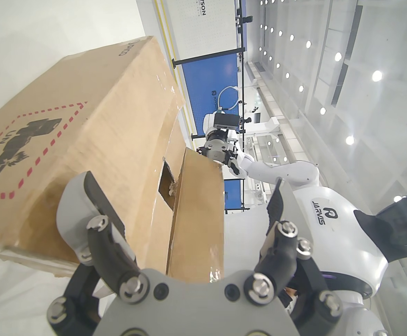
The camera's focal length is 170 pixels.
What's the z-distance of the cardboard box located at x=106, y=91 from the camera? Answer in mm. about 148mm
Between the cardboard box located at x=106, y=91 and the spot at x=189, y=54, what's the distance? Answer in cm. about 304.6cm
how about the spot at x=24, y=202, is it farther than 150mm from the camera no
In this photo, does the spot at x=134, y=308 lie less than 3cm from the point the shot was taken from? no
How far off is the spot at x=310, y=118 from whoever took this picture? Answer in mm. about 5624mm
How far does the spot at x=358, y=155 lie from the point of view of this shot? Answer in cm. about 413.6cm
